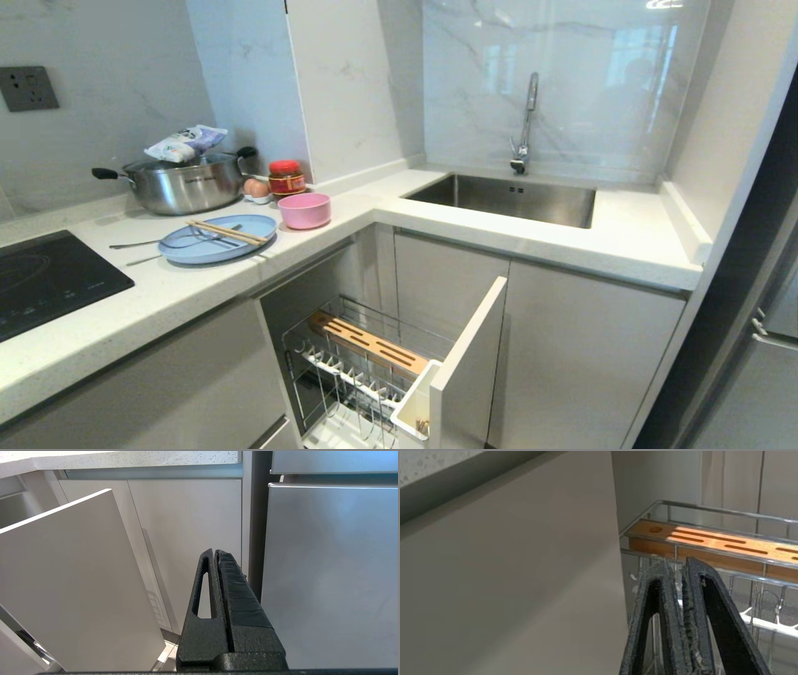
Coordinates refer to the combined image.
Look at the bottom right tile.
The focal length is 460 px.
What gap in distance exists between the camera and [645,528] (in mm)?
705

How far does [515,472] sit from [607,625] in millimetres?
235

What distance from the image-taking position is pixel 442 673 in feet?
1.06

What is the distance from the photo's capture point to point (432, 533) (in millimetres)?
293

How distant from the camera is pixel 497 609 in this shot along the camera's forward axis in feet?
1.17

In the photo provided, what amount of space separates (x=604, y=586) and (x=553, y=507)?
0.14m

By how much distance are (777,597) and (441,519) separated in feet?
1.60

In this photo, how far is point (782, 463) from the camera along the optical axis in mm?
726

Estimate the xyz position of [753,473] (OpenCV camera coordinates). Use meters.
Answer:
(0.258, -0.149, 0.759)

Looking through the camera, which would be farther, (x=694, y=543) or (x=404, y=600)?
(x=694, y=543)

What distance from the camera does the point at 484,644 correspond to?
13.88 inches

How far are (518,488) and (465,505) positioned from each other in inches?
2.07

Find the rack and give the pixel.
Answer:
[793, 536]

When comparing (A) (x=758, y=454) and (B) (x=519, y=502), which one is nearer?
(B) (x=519, y=502)

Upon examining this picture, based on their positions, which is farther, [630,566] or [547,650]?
[630,566]

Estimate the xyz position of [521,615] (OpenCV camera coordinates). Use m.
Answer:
(-0.065, 0.045, 0.384)

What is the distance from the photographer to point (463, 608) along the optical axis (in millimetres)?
328

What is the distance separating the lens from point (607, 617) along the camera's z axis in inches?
20.71
